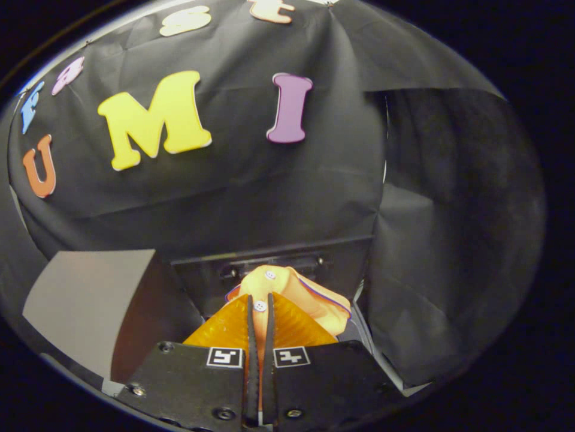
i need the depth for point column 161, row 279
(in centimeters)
Point column 161, row 279 sits about 29.3 centimeters away.
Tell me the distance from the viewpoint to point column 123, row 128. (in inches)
The camera is 14.6 inches from point column 123, row 128.
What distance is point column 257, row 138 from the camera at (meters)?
0.558 meters from the camera.
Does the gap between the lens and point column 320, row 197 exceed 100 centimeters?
nope
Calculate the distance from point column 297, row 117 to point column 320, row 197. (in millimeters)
Around 338 millimeters.
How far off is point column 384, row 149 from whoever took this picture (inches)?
It's 23.2 inches away.
